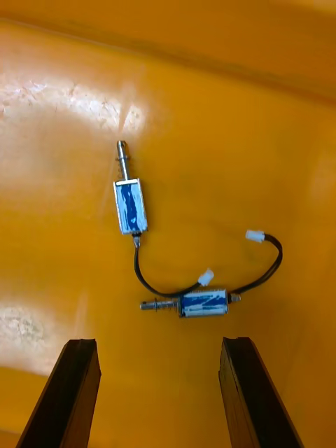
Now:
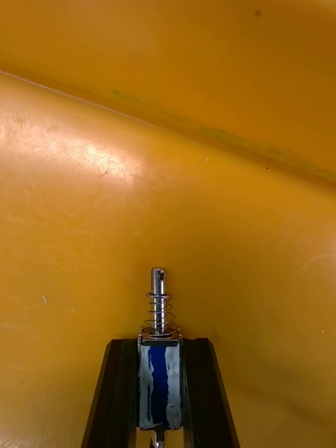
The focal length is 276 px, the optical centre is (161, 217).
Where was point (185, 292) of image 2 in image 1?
[139, 159]
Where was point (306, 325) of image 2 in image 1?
[222, 175]
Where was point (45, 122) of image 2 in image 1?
[36, 53]
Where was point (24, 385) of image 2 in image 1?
[49, 222]
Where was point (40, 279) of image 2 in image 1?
[49, 157]
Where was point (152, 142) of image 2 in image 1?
[107, 59]
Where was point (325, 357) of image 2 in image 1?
[235, 195]
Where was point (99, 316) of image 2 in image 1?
[87, 177]
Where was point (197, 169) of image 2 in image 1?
[139, 75]
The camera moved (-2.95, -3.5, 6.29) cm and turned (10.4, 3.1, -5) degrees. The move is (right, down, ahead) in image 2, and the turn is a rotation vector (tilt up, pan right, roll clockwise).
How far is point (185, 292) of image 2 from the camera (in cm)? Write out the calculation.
In image 1: (139, 159)
Lens distortion: small
With the camera's turn undone = (139, 159) rotated by (-10.4, -3.1, 5) degrees = (127, 207)
Parallax in y = 207 − 292 = -85 px
Pixels from centre = 207 − 217 = -10 px
Depth = (focal length × move down − pixels from centre × move ahead) / parallax = (276 × (-3.5) − (-10) × 6.29) / (-85) = (-966 − (-62.9)) / (-85) = -903.1 / (-85) = 10.6 cm
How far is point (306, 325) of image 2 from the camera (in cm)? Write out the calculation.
In image 1: (222, 175)
Lens distortion: small
With the camera's turn undone = (222, 175) rotated by (-10.4, -3.1, 5) degrees = (207, 230)
Parallax in x = 207 − 306 = -99 px
Pixels from centre = 207 − 161 = 46 px
Depth = (focal length × move right − pixels from centre × move ahead) / parallax = (276 × (-2.95) − 46 × 6.29) / (-99) = (-814.2 − 289.34) / (-99) = -1103.54 / (-99) = 11.1 cm
